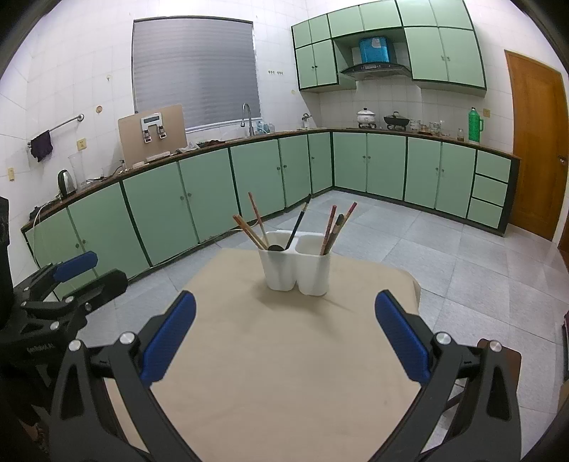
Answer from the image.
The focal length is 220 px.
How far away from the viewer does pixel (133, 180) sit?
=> 1.169m
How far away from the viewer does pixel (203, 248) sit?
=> 1.728m
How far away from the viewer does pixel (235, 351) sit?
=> 0.353m
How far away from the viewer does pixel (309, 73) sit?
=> 2.273m
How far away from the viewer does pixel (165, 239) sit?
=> 1.458m
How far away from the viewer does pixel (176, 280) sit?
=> 1.364m
